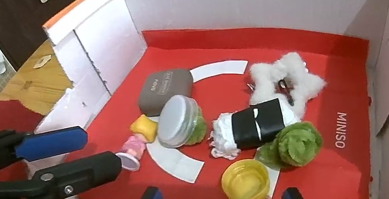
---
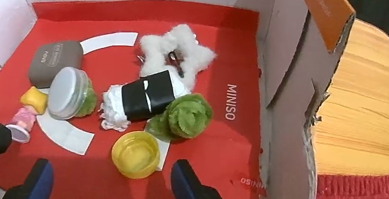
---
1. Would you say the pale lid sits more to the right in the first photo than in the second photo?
Yes.
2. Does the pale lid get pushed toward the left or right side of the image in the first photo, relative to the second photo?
Right.
